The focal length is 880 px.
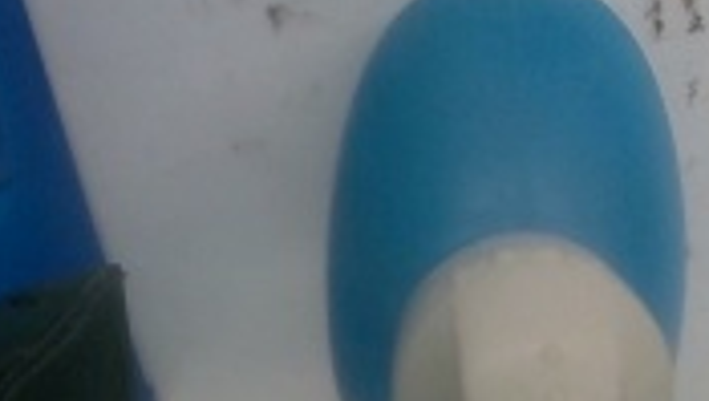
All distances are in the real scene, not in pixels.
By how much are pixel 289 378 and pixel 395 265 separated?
195mm

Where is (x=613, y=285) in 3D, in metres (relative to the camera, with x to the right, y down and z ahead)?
(0.030, 0.010, 0.099)

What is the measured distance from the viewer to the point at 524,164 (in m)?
0.12

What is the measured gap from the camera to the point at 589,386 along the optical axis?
0.09 meters

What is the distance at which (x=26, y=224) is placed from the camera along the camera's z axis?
246 millimetres

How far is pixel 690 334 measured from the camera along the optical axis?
29.2 centimetres

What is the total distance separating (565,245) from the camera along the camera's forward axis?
0.11 m

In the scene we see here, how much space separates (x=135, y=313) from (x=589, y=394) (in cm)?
23.0

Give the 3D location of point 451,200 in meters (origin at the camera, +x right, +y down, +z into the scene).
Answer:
(0.013, 0.000, 0.117)

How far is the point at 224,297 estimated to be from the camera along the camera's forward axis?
29.7cm

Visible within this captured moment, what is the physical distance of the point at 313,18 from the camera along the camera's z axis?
0.909ft

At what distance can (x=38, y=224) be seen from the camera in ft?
0.83

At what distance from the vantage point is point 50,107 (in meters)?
0.28

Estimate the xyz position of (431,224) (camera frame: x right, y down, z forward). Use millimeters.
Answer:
(10, 3, 116)
